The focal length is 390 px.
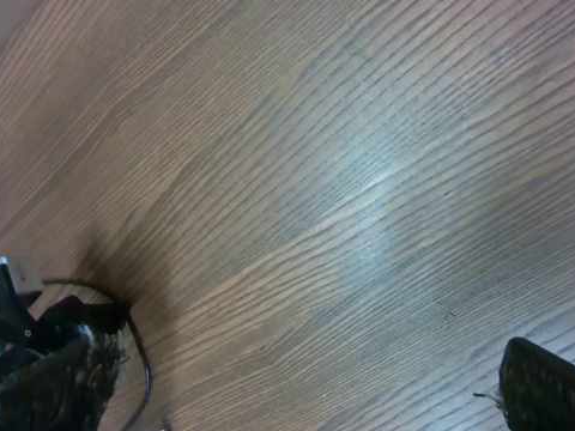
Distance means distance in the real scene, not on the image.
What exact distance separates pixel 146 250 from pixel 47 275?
5.93 inches

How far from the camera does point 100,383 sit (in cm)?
8.8

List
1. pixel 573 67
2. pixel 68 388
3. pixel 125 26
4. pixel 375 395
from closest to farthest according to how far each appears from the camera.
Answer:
pixel 68 388, pixel 573 67, pixel 375 395, pixel 125 26

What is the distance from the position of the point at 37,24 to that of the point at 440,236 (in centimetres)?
48.4

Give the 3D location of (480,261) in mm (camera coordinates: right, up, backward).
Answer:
(158, -38, -305)

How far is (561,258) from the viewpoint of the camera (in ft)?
0.930

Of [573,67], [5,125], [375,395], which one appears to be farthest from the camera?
[5,125]

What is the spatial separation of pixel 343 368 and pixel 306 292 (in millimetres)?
77

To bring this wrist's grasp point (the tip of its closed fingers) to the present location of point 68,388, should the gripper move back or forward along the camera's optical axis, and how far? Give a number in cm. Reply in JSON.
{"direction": "back", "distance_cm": 1.8}

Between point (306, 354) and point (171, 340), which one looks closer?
point (306, 354)

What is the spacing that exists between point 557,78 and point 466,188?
103 millimetres

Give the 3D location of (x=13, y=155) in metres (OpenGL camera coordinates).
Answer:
(-0.324, 0.072, -0.481)

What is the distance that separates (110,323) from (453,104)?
0.385 m

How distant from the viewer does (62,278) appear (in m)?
0.471

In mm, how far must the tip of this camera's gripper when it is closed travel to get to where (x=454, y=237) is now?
253

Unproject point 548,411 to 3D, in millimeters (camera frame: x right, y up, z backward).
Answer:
(53, -40, -74)

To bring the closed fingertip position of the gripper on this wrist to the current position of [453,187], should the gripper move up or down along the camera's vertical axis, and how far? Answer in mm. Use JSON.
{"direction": "up", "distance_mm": 57}

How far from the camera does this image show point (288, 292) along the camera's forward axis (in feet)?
1.211

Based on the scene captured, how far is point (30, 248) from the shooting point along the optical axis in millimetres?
485

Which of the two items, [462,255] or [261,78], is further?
[261,78]

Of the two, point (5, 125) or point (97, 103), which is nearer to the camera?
point (97, 103)

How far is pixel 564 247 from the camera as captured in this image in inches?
11.11

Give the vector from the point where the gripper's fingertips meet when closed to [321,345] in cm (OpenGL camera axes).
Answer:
(2.6, -8.7, -26.7)

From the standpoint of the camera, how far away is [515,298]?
29.8cm

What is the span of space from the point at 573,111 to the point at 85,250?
490mm

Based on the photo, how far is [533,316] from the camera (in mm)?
294

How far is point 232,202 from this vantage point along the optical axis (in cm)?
38.1
